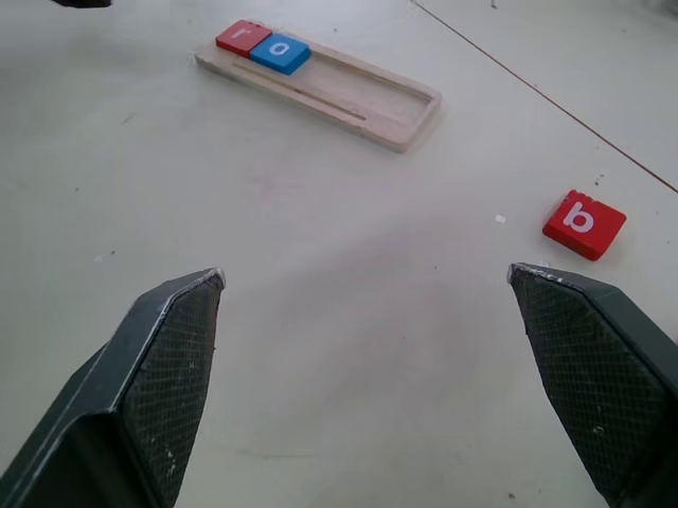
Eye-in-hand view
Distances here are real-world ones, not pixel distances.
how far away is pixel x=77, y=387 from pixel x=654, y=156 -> About 307 mm.
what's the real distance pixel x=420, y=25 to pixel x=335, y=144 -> About 150 mm.
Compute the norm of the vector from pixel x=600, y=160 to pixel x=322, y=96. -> About 177 mm.
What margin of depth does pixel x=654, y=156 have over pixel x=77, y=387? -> About 190 mm.
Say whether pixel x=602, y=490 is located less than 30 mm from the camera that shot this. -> No.
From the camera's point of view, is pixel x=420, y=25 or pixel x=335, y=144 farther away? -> Pixel x=420, y=25.
